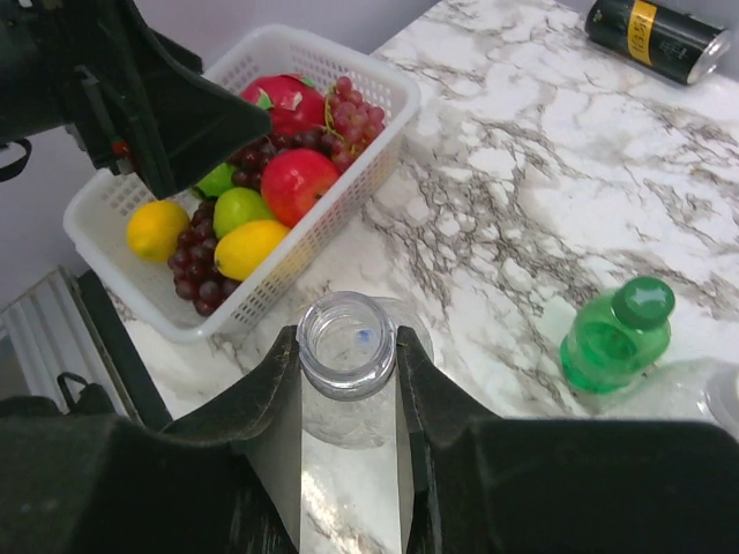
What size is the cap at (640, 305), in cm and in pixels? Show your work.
Real size ≈ 3.2 cm
Edges: (628, 325), (659, 279)
Size in pixels = √((659 − 628)² + (325 − 279)²) = 55 px
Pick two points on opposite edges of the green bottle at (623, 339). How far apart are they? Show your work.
Real size ≈ 5.6 cm
Edges: (590, 302), (647, 366)
Size in pixels = √((647 − 590)² + (366 − 302)²) = 86 px
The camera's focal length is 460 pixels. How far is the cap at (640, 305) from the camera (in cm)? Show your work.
Depth = focal length × real size / size in pixels = 460 × 3.2 / 55 = 26.8 cm
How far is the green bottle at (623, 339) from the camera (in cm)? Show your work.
Depth = focal length × real size / size in pixels = 460 × 5.6 / 86 = 30.0 cm
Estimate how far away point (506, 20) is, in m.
0.615
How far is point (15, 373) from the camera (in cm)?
54.7
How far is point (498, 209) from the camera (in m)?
0.494
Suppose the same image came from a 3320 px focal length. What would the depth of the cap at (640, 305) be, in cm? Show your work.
Depth = focal length × real size / size in pixels = 3320 × 3.2 / 55 = 193.2 cm
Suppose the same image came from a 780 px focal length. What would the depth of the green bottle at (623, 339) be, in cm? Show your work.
Depth = focal length × real size / size in pixels = 780 × 5.6 / 86 = 50.8 cm
